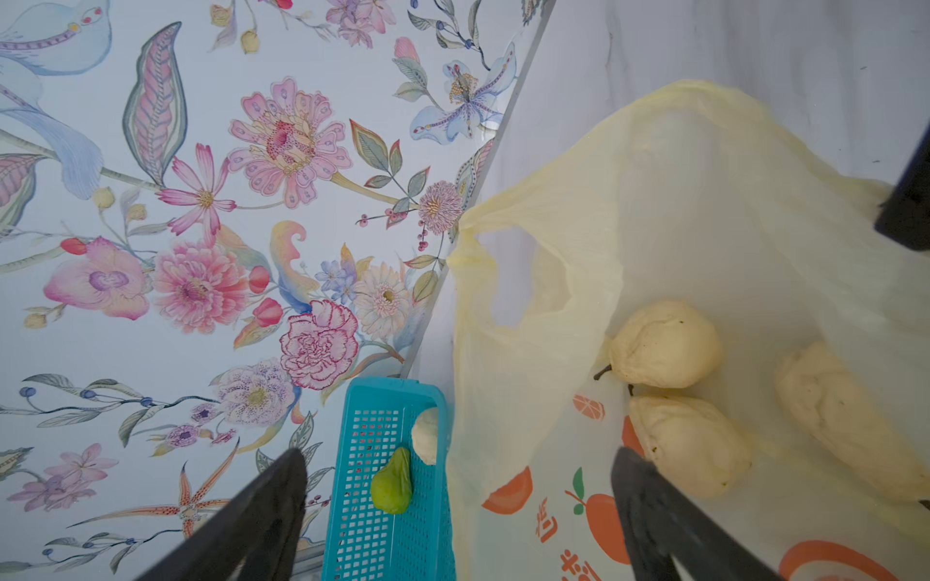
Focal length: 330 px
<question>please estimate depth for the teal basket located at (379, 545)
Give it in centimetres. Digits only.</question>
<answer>54.1</answer>
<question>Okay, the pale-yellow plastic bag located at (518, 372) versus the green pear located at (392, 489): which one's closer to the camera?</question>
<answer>pale-yellow plastic bag</answer>
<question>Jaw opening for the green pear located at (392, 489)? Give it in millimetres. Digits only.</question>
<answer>61</answer>
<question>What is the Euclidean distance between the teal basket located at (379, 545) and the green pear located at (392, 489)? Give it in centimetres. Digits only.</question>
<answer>12.7</answer>
